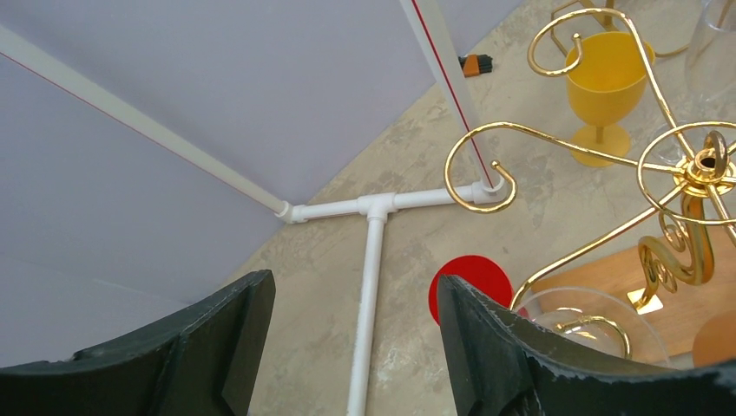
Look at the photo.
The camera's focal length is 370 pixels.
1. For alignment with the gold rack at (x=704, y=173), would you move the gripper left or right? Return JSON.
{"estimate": "right"}
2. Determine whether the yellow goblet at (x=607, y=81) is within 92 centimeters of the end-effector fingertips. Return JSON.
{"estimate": true}
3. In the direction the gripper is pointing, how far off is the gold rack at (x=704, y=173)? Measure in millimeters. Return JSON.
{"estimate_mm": 51}
